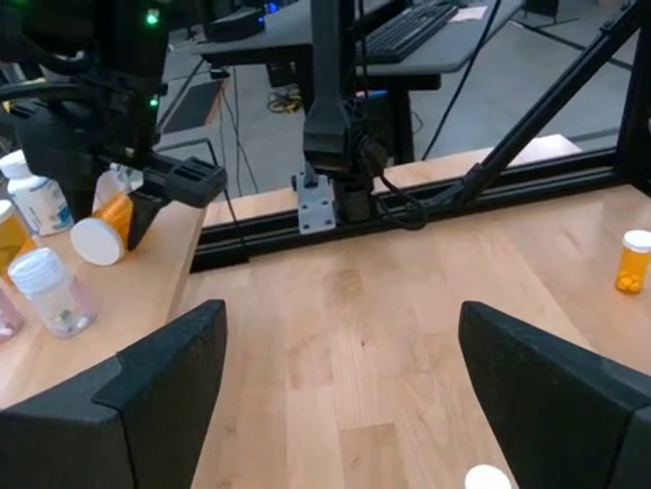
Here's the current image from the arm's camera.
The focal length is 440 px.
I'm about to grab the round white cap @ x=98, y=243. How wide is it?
4.5 centimetres
